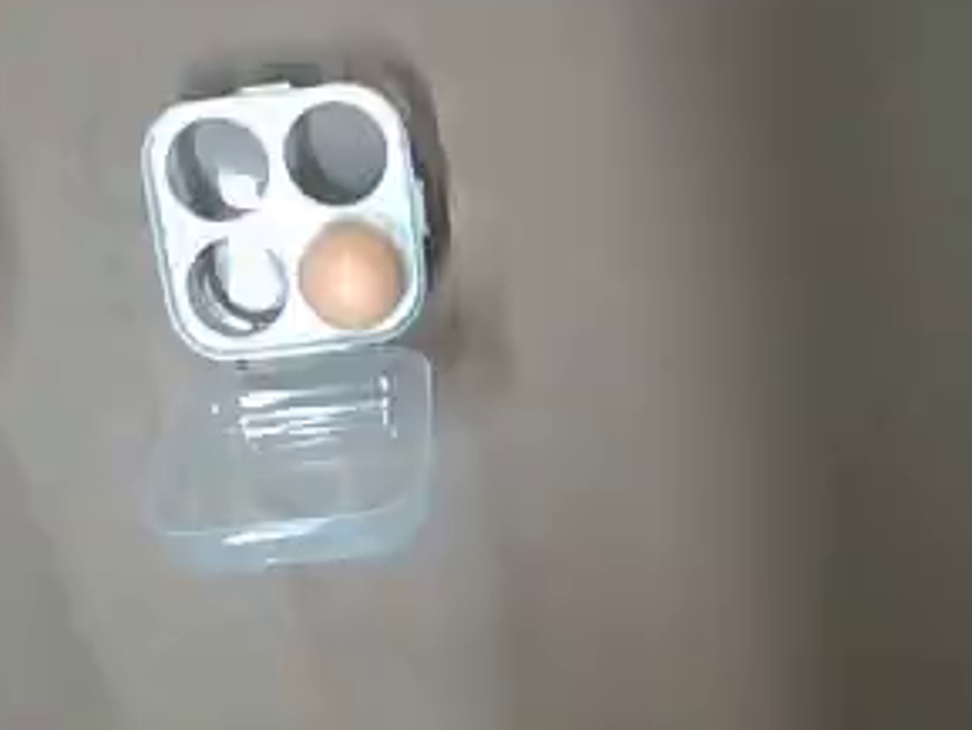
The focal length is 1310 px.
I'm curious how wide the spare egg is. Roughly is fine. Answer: 38 mm
